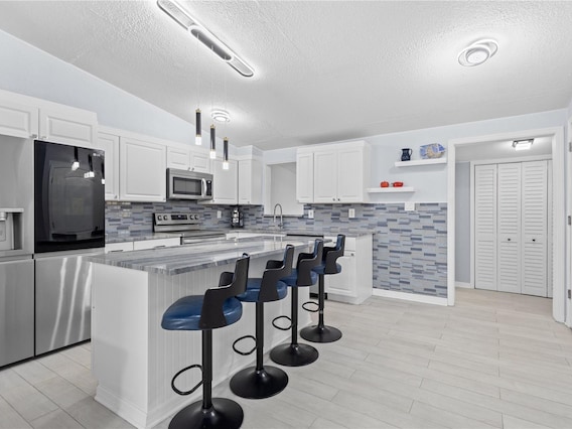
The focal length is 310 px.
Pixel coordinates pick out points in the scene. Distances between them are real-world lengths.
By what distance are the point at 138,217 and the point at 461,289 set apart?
4.94 meters

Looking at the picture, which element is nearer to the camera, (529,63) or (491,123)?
(529,63)

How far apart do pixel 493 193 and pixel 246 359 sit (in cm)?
446

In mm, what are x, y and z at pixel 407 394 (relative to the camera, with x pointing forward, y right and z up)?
(1982, 799, -1181)

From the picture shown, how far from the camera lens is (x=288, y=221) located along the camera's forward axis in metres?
5.29

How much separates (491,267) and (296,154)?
11.7ft

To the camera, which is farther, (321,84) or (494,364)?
(321,84)

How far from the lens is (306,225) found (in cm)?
506

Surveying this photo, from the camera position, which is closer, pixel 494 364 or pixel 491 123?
pixel 494 364

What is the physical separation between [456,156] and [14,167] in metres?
5.29

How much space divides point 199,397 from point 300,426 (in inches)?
27.6

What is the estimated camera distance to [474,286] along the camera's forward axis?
4.82 m

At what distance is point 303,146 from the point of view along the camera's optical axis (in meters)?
5.01

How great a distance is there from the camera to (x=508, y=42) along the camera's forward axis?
7.57 ft

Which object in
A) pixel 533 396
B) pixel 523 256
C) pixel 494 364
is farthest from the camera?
pixel 523 256

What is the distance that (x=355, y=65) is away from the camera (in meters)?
2.85

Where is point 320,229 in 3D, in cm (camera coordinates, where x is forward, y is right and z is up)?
(490, 56, -23)

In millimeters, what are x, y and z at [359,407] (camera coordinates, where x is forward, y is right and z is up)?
(1858, 449, -1179)

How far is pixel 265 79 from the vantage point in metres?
3.24

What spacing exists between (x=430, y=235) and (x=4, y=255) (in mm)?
4364

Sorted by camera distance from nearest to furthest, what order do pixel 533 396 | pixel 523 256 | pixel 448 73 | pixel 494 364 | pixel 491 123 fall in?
pixel 533 396, pixel 494 364, pixel 448 73, pixel 491 123, pixel 523 256

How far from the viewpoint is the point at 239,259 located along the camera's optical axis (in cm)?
163

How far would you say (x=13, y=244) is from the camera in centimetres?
256
